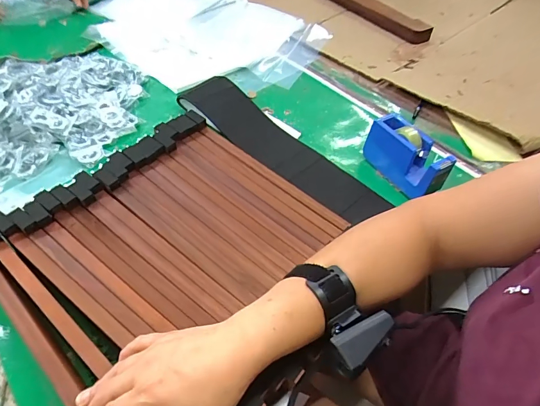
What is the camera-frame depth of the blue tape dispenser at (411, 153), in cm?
55.5
